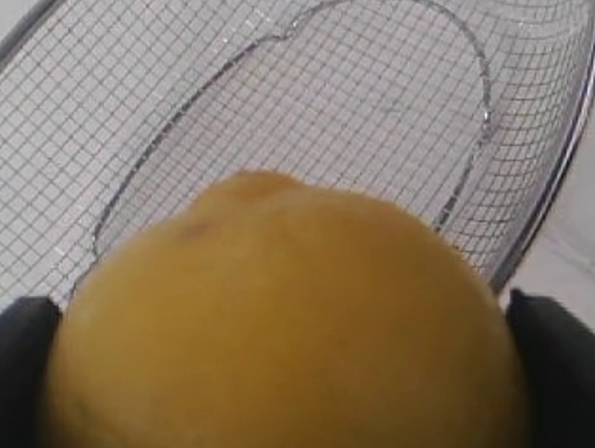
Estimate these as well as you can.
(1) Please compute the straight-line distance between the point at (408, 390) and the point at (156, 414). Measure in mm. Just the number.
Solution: 24
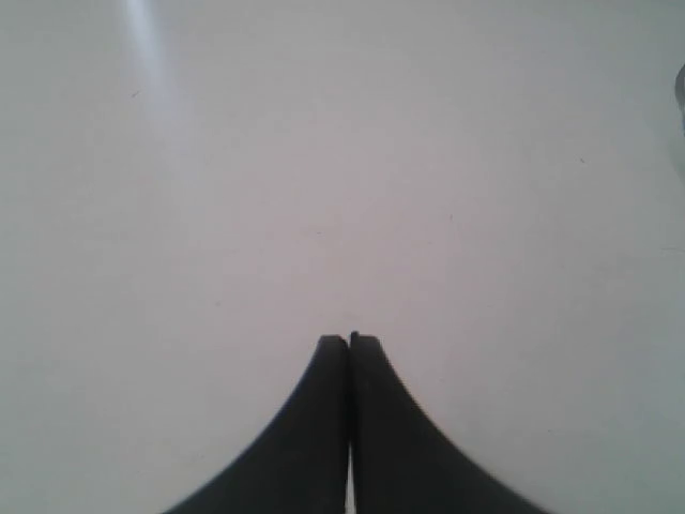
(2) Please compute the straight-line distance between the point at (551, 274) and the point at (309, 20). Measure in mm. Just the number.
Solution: 404
